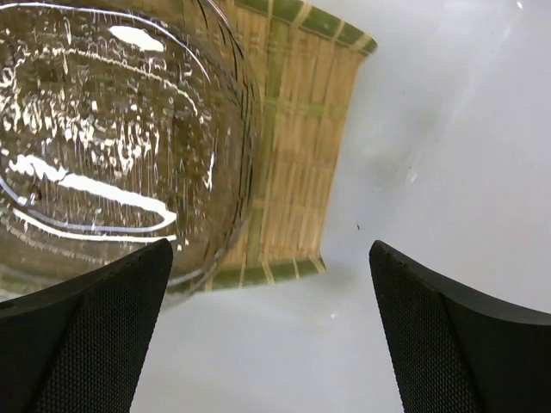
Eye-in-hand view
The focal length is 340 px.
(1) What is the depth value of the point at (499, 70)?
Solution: 195mm
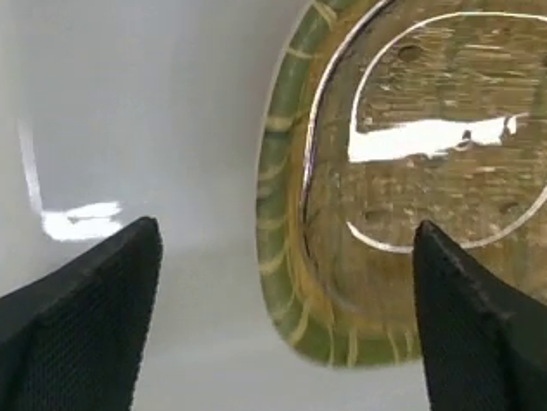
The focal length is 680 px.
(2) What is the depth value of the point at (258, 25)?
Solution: 225mm
